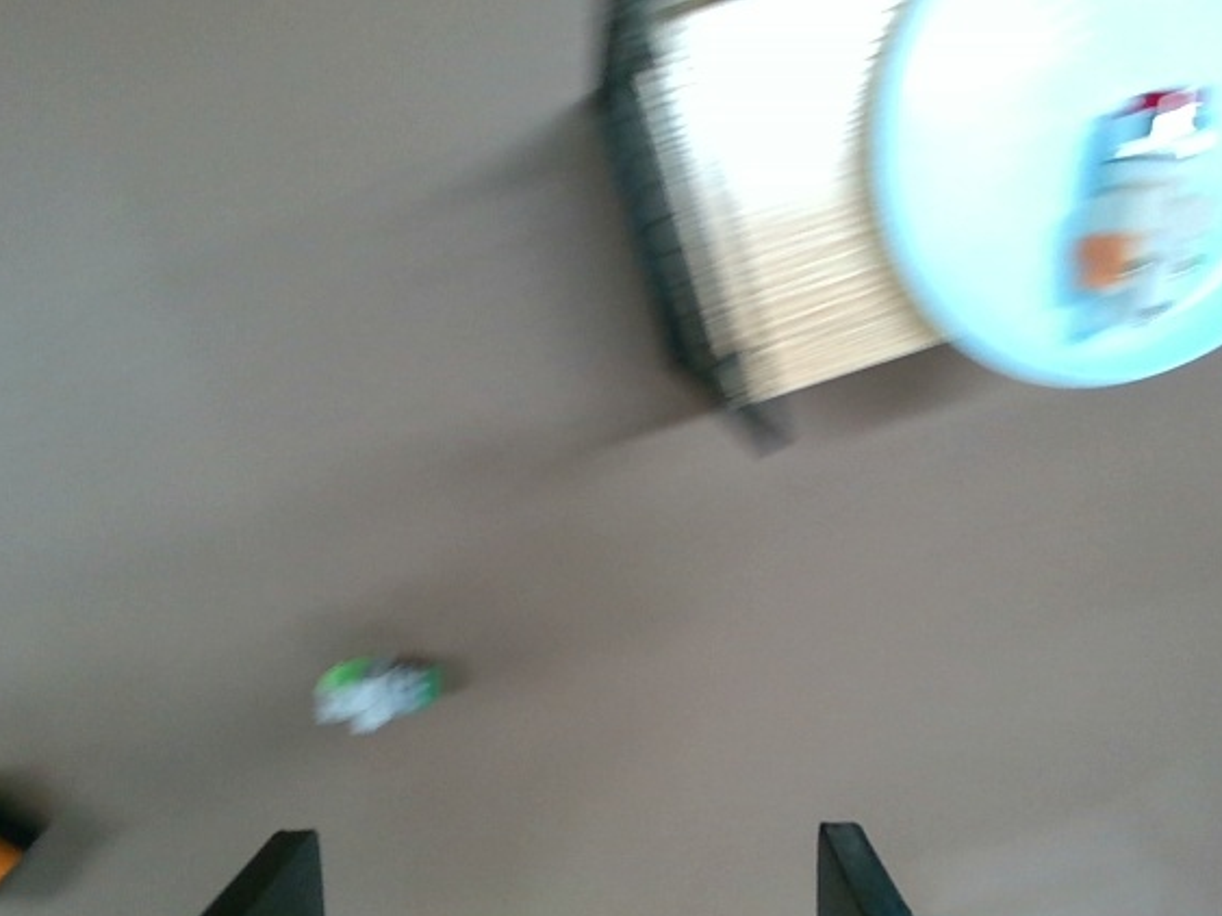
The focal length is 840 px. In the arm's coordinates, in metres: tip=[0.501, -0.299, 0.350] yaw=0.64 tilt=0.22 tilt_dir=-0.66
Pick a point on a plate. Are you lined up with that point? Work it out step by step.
Plate: at (995, 94)
Where the gripper would land: (573, 454)
Error right in the picture ≈ 0.161 m
Error up in the picture ≈ 0.167 m
Picture right, in the arm's axes = (cos(yaw), sin(yaw)) = (cos(0.64), sin(0.64)) = (0.802, 0.597)
Picture up, in the arm's axes = (-sin(yaw), cos(yaw)) = (-0.597, 0.802)
Move = error right · picture right + error up · picture up = 0.161 · (0.802, 0.597) + 0.167 · (-0.597, 0.802) = (0.029, 0.230) m
New position = tip + move = (0.501, -0.299) + (0.029, 0.230) = (0.530, -0.069) m
Distance to move = √(0.029² + 0.230²) = 0.232 m
Lined up (within 0.02 m)? 0.232 ≥ 0.02, so no
